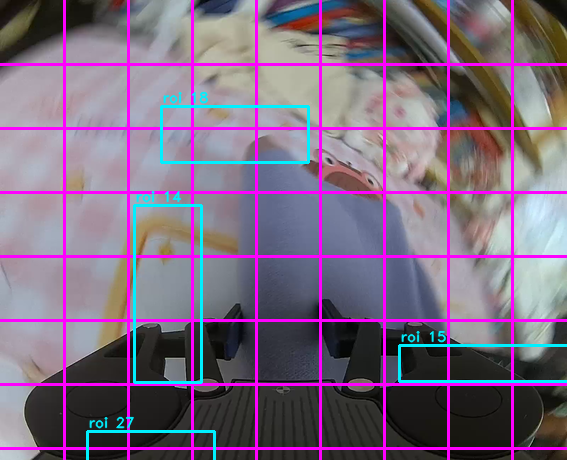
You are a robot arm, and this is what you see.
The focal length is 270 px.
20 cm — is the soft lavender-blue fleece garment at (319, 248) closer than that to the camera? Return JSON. {"estimate": true}
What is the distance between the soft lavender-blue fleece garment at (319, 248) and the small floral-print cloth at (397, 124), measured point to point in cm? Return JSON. {"estimate_cm": 35.6}
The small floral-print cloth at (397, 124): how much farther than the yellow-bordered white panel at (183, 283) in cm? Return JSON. {"estimate_cm": 22.1}
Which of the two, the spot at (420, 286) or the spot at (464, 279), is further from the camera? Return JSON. {"estimate": "spot at (464, 279)"}
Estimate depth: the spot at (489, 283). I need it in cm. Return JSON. {"estimate_cm": 50.4}
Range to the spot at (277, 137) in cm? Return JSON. {"estimate_cm": 33.0}
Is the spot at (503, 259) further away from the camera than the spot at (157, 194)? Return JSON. {"estimate": true}
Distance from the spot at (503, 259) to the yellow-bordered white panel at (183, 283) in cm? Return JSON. {"estimate_cm": 67.9}
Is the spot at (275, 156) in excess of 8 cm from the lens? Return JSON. {"estimate": true}
